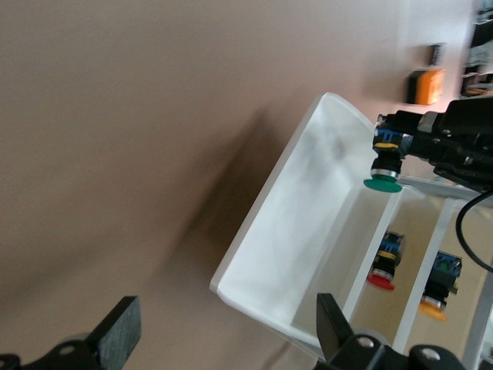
[request] Work out whether, in its camera frame, the gripper shifts up or down to point straight at the button at pixel (384, 163).
[reply] up
[request] i need the depth for the red cap at pixel (382, 266)
(in centimetres) Digits only.
[reply] 42.1
[request] Please estimate how far the orange cap at pixel (439, 286) lies ahead of the gripper tips along its pointing axis. (in centimetres) Digits only.
[reply] 20.1
[request] left/right distance from the fingertips to the orange cap at pixel (439, 286)
(in centimetres)
[reply] 24.9 to the right
[request] Is the target, the red cap at pixel (382, 266), left or right of where the fingers are?
[reply] right
